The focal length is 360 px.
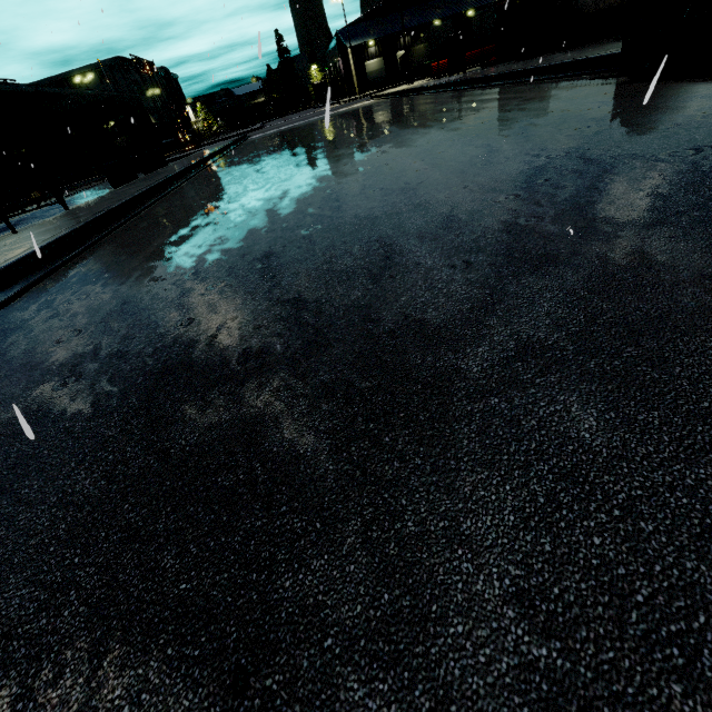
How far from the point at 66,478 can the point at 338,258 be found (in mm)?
2132

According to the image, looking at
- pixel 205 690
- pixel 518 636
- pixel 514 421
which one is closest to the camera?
pixel 518 636

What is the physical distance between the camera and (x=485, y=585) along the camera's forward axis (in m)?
0.86

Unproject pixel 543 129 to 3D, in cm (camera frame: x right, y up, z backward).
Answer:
(248, 299, -471)

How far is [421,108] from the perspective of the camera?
11.8 meters

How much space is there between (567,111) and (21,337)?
7318mm

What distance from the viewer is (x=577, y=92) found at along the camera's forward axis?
643cm

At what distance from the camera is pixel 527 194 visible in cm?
292

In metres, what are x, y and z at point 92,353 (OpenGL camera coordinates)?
(-1.86, 0.02, -2.52)

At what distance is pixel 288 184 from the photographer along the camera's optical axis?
6.23m

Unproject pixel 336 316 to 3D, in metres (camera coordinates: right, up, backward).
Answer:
(-0.11, 0.23, -2.08)

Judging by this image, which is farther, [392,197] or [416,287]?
[392,197]

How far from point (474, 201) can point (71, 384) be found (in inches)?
130

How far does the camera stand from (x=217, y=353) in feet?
6.82

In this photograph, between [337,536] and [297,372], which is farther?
[297,372]

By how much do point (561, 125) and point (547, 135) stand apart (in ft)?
1.65

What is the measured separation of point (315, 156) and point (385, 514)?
9.14m

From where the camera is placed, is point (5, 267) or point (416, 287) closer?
point (416, 287)

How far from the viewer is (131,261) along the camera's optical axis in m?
4.45

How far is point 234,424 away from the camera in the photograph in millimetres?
1546

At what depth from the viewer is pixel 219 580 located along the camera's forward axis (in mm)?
1024

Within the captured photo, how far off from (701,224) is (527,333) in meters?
1.31

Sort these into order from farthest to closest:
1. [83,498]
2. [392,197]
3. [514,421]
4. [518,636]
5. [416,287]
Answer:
[392,197], [416,287], [83,498], [514,421], [518,636]
